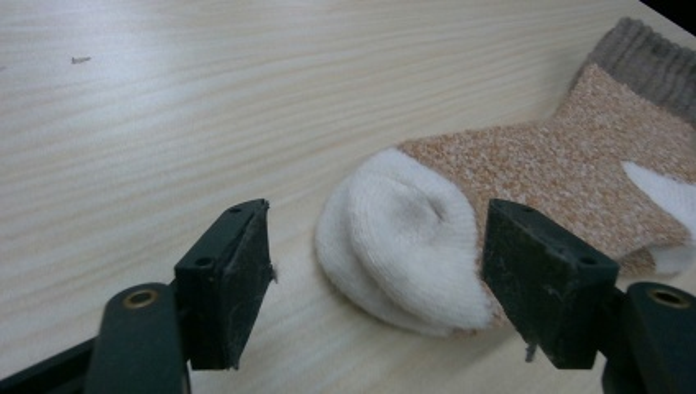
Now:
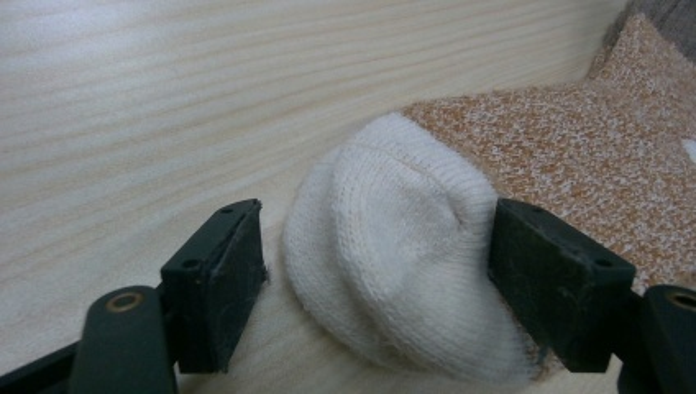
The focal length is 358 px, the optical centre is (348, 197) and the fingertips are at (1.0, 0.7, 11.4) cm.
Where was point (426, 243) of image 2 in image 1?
[416, 233]
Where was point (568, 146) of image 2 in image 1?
[523, 169]
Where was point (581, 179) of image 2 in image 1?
[534, 193]
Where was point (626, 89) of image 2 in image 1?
[578, 124]
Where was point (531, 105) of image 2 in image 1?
[494, 140]
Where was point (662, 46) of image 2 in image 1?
[612, 89]
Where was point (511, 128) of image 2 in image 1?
[479, 157]
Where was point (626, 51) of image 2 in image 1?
[580, 94]
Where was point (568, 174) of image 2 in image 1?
[523, 189]
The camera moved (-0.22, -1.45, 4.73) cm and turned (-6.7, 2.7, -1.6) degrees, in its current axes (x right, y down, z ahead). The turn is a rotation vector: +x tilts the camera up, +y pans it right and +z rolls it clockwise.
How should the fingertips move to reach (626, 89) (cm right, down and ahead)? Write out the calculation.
In image 1: (578, 124)
Lens distortion: small
Corrected for the turn = (578, 124) rotated by (6.7, -2.7, 1.6) degrees = (564, 88)
Disparity in x = 564 − 626 = -62 px
Pixels from centre = 564 − 348 = 216 px
Depth = (focal length × move right − pixels from centre × move ahead) / disparity = (358 × (-0.22) − 216 × 4.73) / (-62) = (-78.76 − 1021.68) / (-62) = -1100.44 / (-62) = 17.7 cm
Right of the camera ≈ 13.9 cm
Down from the camera ≈ -5.4 cm
From the fingertips = (right, down, depth) − fingertips = (13.9, -5.4, 17.7) − (1.0, 0.7, 11.4) = (12.9, -6.1, 6.3) cm
If I closed now, would that point be between the fingertips? no
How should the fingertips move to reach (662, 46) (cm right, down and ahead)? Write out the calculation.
In image 1: (612, 89)
Lens distortion: small
Corrected for the turn = (612, 89) rotated by (6.7, -2.7, 1.6) degrees = (600, 53)
Disparity in x = 600 − 662 = -62 px
Pixels from centre = 600 − 348 = 252 px
Depth = (focal length × move right − pixels from centre × move ahead) / disparity = (358 × (-0.22) − 252 × 4.73) / (-62) = (-78.76 − 1191.96) / (-62) = -1270.72 / (-62) = 20.5 cm
Right of the camera ≈ 18.2 cm
Down from the camera ≈ -8.7 cm
From the fingertips = (right, down, depth) − fingertips = (18.2, -8.7, 20.5) − (1.0, 0.7, 11.4) = (17.2, -9.4, 9.1) cm
If I closed now, would that point be between the fingertips? no
